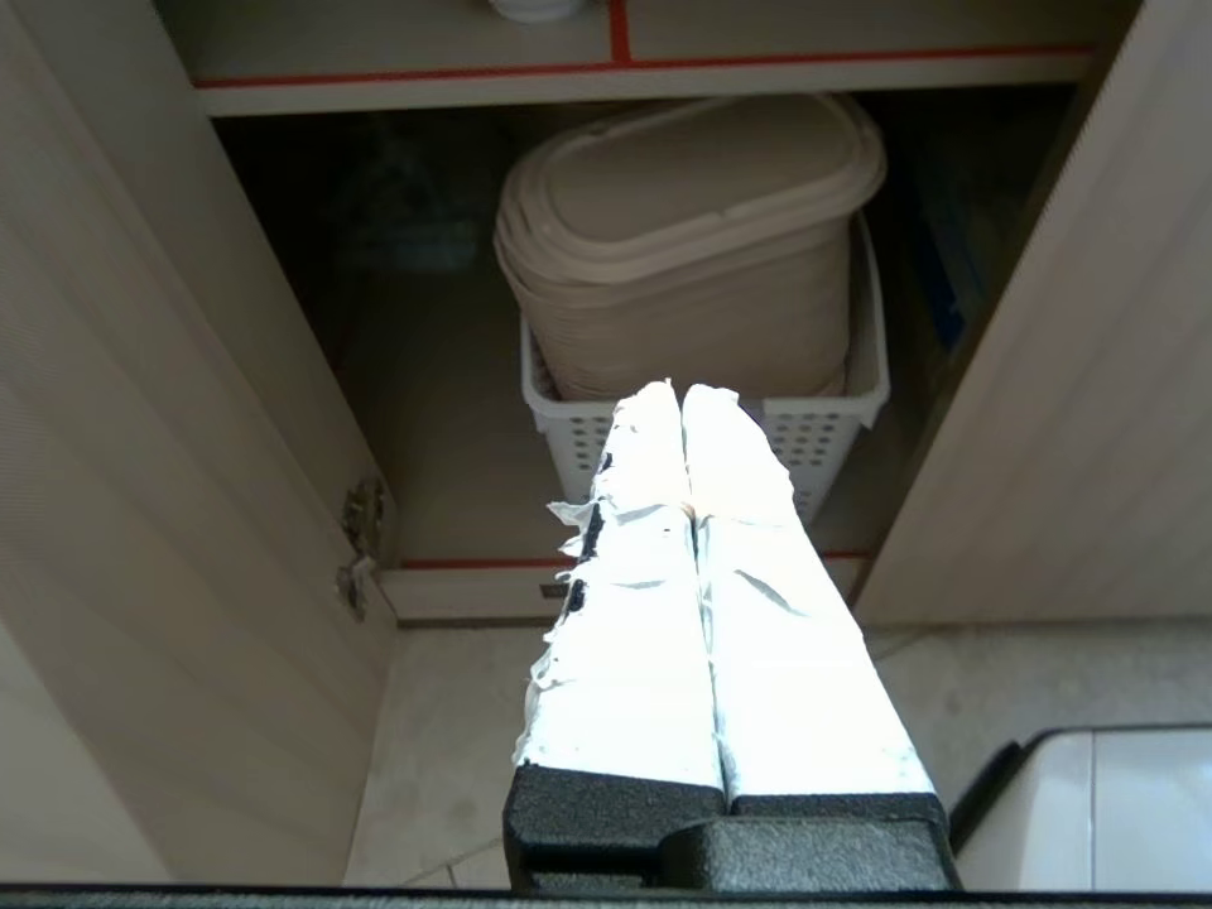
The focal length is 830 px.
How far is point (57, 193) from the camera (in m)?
0.319
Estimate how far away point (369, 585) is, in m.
0.653
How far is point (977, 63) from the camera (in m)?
0.418
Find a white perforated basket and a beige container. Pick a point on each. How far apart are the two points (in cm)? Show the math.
White perforated basket: at (808, 424), depth: about 58.4 cm
Beige container: at (674, 241), depth: about 48.8 cm
Difference in the image plane: about 14.5 cm
Depth difference = 58.4 - 48.8 = 9.6 cm
Straight-line distance = sqrt(difference in the image plane^2 + depth difference^2) = sqrt(14.5^2 + 9.6^2) = 17.4 cm
